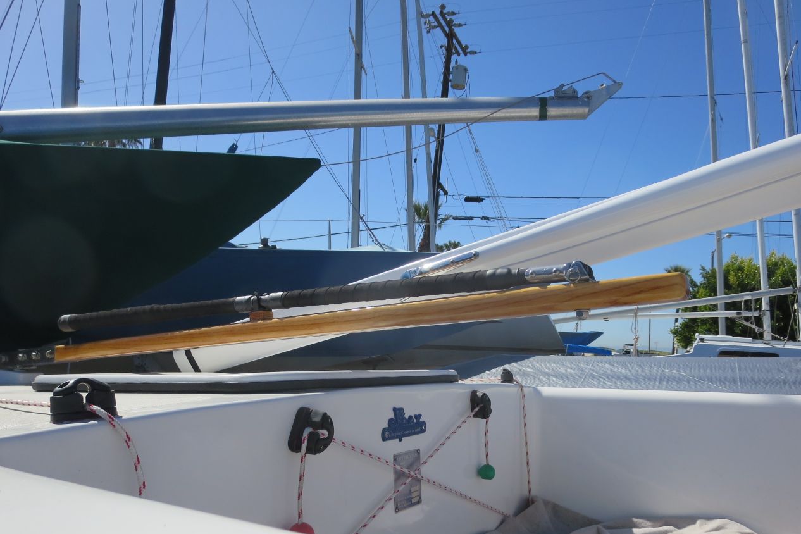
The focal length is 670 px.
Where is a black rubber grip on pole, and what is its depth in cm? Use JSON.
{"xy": [304, 299], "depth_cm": 121.6}
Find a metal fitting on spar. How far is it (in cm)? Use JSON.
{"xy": [560, 271], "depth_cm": 90.8}
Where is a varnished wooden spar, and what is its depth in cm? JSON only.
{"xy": [403, 317], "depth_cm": 108.1}
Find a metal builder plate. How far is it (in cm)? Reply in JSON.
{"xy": [401, 477], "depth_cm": 112.8}
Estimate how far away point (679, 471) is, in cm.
129.4
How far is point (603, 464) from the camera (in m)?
1.356
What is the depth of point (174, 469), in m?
0.819
